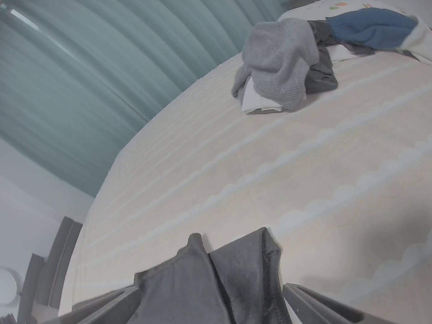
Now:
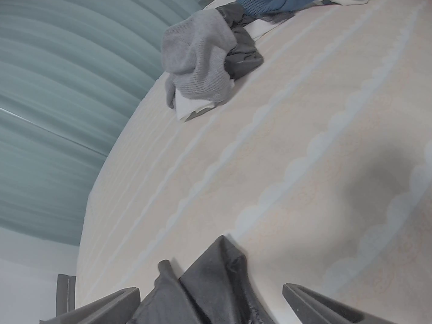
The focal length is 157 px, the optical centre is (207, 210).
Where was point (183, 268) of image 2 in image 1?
[213, 246]
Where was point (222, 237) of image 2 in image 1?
[264, 229]
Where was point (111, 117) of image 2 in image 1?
[163, 85]
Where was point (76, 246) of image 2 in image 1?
[91, 195]
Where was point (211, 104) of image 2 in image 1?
[279, 108]
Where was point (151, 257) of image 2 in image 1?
[179, 227]
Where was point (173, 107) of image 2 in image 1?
[237, 97]
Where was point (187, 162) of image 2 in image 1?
[242, 153]
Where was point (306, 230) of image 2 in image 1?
[338, 245]
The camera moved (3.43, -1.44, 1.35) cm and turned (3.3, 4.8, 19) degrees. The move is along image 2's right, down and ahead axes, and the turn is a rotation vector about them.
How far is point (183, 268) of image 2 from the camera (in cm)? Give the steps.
Same point in image 1: (213, 246)
Lens distortion: small
Without the rotation = (213, 246) rotated by (-3.3, -4.8, -19) degrees = (213, 254)
Shift in x = 213 - 183 = 30 px
Pixels from centre = 213 - 207 = 6 px
Depth = (focal length * move right - pixels from centre * move ahead) / shift = (157 * 3.43 - 6 * 1.35) / 30 = (538.51 - 8.1) / 30 = 530.41 / 30 = 17.7 cm
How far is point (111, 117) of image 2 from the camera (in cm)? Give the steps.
Same point in image 1: (163, 85)
Lens distortion: too large to triangulate
Estimated depth ~ 107.1 cm
